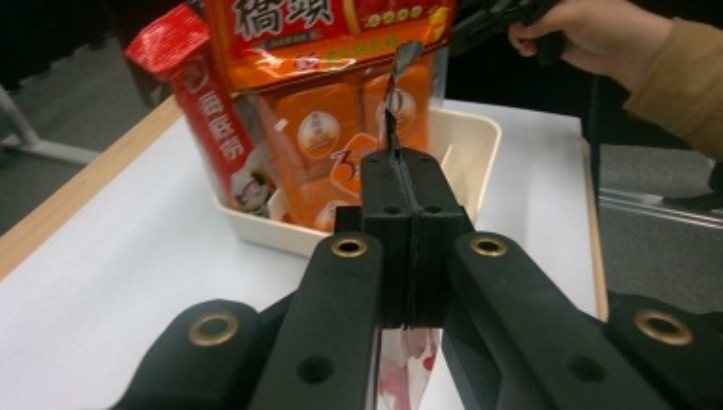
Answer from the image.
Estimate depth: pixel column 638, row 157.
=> about 1461 mm
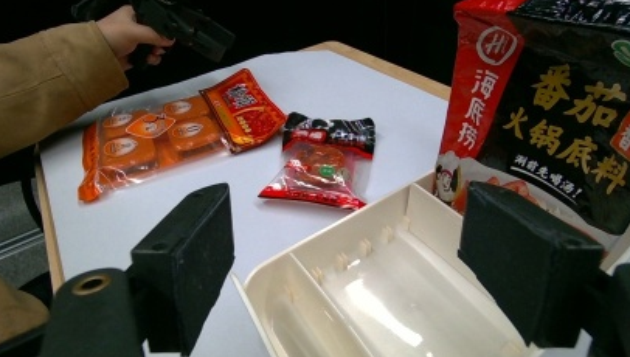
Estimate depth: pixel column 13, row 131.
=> about 407 mm
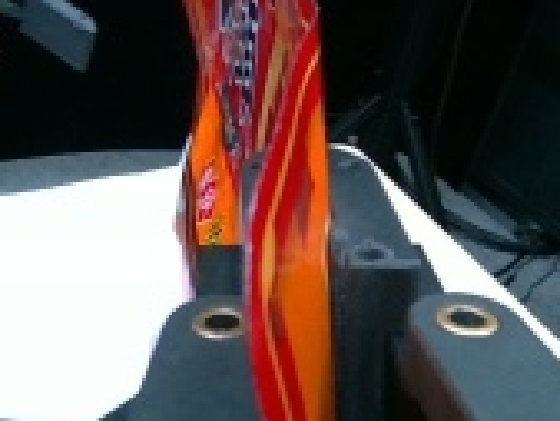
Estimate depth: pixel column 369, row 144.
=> about 1742 mm
